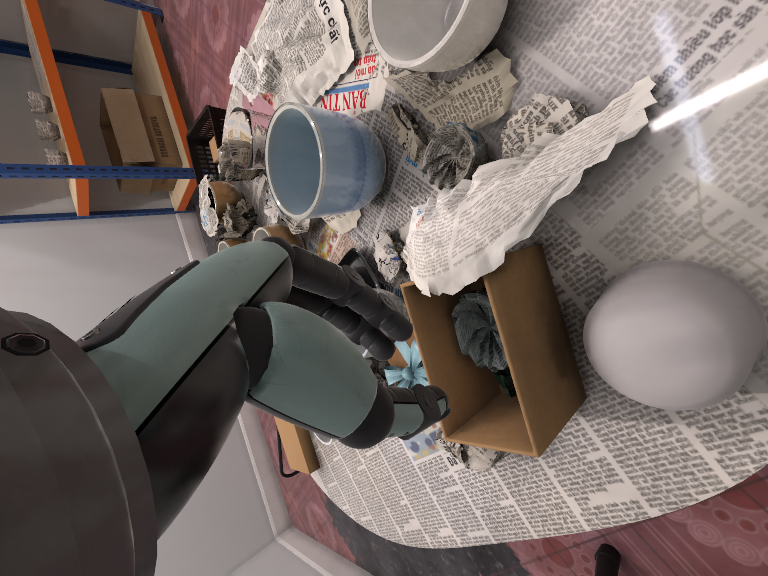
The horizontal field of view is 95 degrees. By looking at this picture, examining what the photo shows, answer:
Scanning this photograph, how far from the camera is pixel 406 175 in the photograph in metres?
0.330

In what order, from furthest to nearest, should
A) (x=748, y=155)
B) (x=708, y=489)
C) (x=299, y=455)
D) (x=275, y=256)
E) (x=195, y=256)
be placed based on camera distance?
(x=195, y=256), (x=299, y=455), (x=708, y=489), (x=748, y=155), (x=275, y=256)

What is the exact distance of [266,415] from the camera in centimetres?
187.7

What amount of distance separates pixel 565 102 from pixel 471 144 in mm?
59

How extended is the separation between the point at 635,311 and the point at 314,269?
16.1cm

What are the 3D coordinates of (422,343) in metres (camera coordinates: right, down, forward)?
(0.028, 0.040, 0.250)

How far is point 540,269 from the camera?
0.243 metres

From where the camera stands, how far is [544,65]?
8.98 inches

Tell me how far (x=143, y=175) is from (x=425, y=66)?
172.0cm

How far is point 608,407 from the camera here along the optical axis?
0.243m

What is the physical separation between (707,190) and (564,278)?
8.8cm

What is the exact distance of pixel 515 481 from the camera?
312 mm

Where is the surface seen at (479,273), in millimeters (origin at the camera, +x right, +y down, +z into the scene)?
(53, -8, 195)

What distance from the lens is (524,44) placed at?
0.768ft

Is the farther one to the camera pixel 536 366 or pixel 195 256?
pixel 195 256

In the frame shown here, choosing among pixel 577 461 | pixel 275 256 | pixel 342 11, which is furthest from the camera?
pixel 342 11

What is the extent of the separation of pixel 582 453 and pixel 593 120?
0.757ft

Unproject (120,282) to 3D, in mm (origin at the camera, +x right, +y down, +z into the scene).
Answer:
(-1316, -27, 1744)

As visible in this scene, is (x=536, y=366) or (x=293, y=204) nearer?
(x=536, y=366)

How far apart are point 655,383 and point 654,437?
0.081 metres

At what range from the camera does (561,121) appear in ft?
0.682

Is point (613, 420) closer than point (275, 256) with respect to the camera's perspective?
No

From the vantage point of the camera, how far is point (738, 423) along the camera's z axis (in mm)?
195
